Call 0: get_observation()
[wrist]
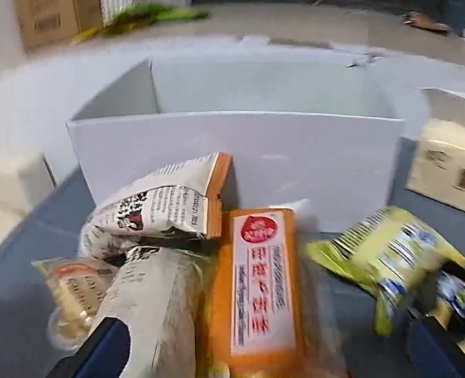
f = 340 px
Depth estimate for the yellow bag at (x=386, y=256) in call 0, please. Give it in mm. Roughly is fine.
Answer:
approximately 211 millimeters
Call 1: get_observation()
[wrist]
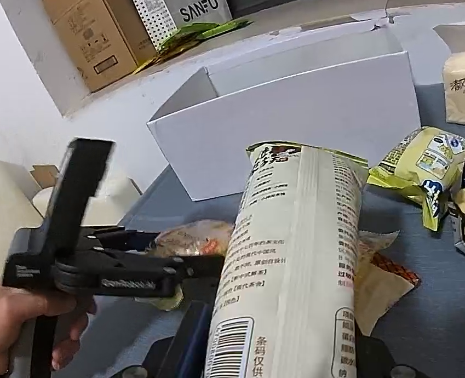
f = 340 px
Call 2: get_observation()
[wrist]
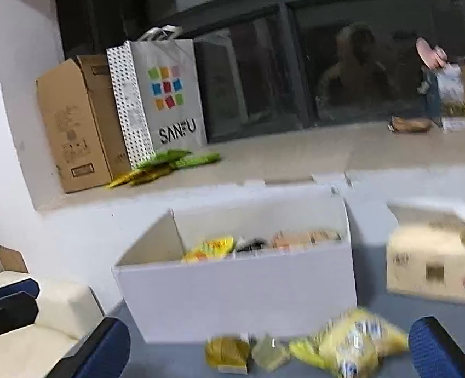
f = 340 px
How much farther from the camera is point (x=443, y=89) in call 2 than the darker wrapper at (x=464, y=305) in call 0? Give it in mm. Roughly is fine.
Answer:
484 millimeters
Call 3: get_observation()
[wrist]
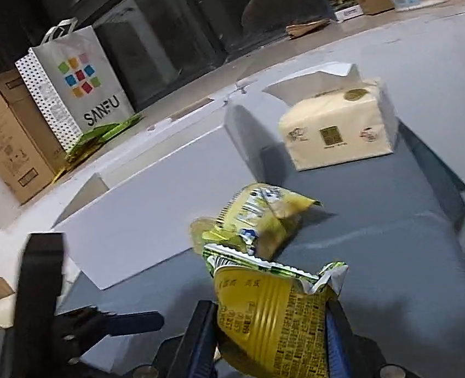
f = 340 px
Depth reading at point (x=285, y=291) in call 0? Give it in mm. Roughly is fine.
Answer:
approximately 191 millimeters
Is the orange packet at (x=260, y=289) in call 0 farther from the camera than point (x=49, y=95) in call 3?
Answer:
no
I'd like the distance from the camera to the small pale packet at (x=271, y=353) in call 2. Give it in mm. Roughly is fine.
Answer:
approximately 331 millimeters
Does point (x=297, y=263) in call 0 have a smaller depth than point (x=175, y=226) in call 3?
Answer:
yes
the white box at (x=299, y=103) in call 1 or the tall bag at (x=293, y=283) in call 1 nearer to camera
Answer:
the tall bag
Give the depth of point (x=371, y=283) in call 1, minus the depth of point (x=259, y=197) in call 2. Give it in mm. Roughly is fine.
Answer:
-338 millimeters
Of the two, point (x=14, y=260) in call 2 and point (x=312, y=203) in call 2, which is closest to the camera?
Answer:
point (x=312, y=203) in call 2
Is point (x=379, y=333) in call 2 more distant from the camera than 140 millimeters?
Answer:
yes
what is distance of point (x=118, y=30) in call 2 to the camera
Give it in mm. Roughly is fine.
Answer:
approximately 1273 millimeters
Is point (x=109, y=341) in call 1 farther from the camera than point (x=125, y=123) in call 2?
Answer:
no
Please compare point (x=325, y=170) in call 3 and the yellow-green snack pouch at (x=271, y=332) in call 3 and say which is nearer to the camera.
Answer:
the yellow-green snack pouch at (x=271, y=332) in call 3
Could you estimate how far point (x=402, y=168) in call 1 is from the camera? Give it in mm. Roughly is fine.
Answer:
approximately 248 millimeters
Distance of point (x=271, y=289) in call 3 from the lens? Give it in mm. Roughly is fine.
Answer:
approximately 117 millimeters
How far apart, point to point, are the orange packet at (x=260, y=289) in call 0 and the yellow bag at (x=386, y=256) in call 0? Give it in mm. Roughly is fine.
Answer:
approximately 92 millimeters
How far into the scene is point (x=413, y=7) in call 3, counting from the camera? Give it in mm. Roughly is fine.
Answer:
approximately 477 millimeters
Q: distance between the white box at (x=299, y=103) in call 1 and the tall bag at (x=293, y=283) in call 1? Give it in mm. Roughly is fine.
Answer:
approximately 253 millimeters
